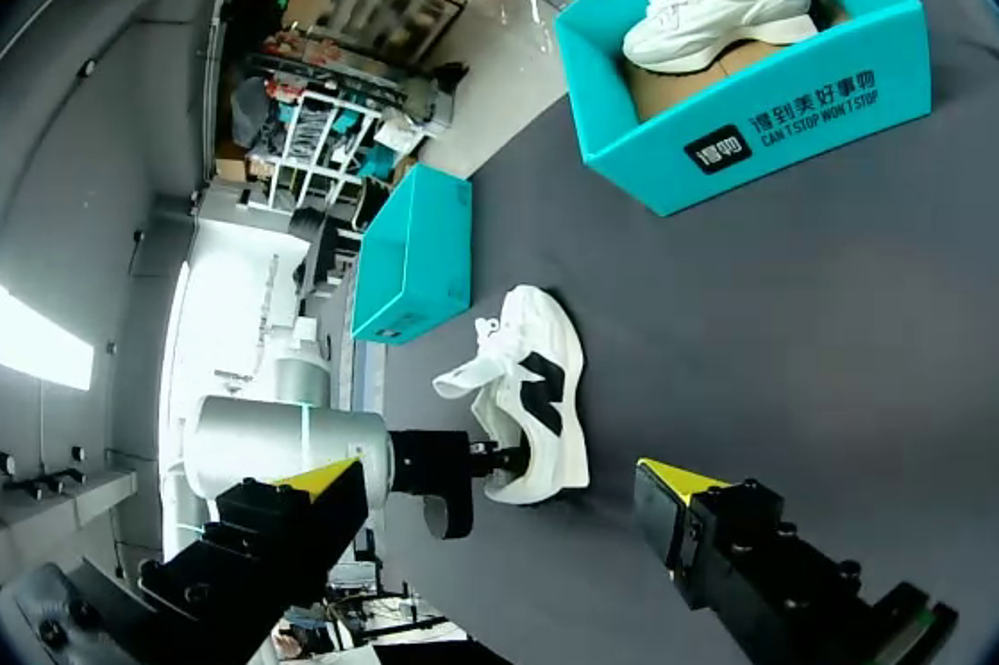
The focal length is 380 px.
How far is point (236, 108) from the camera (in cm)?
226.7
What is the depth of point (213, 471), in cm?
22.0
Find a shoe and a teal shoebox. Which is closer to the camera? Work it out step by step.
Shoe: pixel (528, 367), depth ≈ 44.8 cm
Teal shoebox: pixel (710, 140), depth ≈ 26.0 cm
Comparison: 26.0 < 44.8
Closer: teal shoebox
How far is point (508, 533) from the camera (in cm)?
52.8
